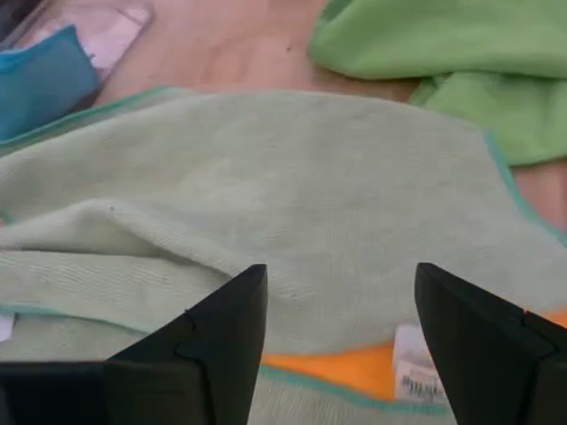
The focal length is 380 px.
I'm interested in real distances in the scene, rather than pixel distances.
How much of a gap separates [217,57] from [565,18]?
28.8 centimetres

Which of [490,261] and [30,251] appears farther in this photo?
[30,251]

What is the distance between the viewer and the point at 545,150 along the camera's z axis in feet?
0.759

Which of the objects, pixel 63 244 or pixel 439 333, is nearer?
pixel 439 333

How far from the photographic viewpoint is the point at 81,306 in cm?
22.7

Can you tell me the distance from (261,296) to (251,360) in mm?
15

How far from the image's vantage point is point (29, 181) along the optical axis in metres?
0.294

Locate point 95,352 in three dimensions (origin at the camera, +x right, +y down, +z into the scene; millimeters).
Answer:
(-107, 80, 224)

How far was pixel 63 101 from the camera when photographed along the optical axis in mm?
348

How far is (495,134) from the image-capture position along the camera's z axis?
0.243 meters

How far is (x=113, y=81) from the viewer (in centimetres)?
37.9

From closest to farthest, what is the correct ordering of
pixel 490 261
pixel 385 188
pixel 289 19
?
pixel 490 261 < pixel 385 188 < pixel 289 19

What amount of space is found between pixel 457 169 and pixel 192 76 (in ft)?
0.818

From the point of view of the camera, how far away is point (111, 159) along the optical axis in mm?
294

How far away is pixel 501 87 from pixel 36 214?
1.157ft

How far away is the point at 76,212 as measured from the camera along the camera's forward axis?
0.248m

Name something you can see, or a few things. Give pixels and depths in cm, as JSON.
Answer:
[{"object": "printed white label", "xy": [414, 378], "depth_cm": 17.1}]

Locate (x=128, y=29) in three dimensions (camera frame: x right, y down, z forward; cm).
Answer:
(-16.5, -19.6, 42.1)
